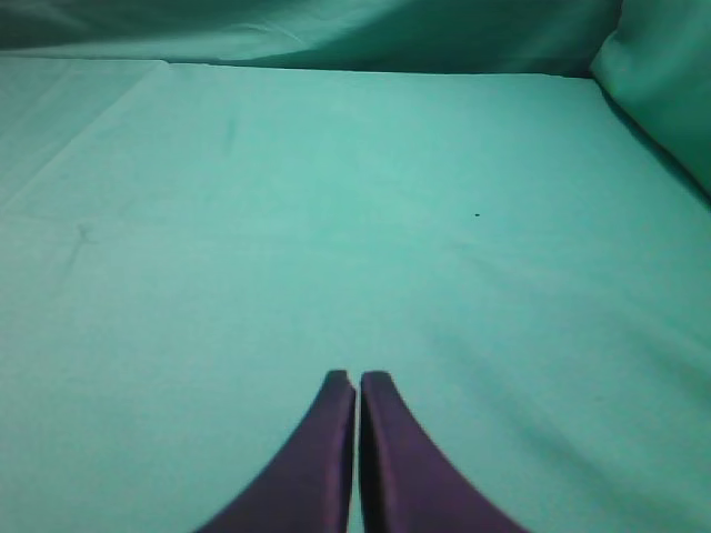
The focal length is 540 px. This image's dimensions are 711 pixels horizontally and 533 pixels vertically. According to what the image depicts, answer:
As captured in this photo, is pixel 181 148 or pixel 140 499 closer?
pixel 140 499

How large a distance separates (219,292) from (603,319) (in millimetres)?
230

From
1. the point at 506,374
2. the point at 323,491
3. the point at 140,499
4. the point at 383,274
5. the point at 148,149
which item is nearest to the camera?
the point at 323,491

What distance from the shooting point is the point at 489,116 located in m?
0.534

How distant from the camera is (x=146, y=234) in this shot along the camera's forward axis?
38.5cm

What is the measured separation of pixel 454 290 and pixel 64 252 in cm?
26.0

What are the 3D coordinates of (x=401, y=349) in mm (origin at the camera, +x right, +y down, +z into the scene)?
(24, 57, 303)

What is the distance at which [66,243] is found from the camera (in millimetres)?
377

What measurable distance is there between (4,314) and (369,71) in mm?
449

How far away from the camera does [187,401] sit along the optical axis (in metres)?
0.278

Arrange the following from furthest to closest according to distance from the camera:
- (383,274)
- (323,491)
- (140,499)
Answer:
(383,274) → (140,499) → (323,491)

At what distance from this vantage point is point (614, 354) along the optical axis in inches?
11.70

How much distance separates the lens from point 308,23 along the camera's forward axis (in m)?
0.630

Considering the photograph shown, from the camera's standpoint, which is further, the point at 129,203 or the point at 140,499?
the point at 129,203

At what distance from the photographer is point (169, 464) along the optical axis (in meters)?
0.251

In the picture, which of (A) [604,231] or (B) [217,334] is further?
(A) [604,231]

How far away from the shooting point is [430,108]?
1.810 feet

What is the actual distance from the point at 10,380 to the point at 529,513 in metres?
0.264

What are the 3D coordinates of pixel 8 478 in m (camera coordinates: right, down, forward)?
(-0.157, 0.104, 0.246)

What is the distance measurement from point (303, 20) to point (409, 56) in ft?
0.420

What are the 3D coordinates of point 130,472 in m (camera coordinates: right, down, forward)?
(-0.103, 0.102, 0.248)

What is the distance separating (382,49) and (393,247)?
34.8 cm

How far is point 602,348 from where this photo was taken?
0.302m
